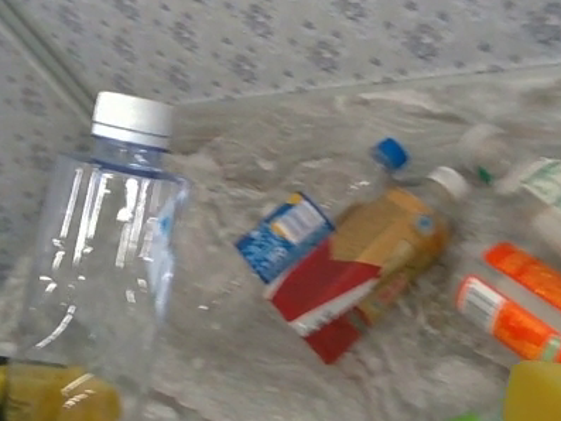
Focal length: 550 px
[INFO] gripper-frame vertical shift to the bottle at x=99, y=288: Down 6.8 cm.
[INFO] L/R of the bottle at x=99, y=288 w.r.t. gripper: Left.
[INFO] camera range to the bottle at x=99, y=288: 23.5 cm.
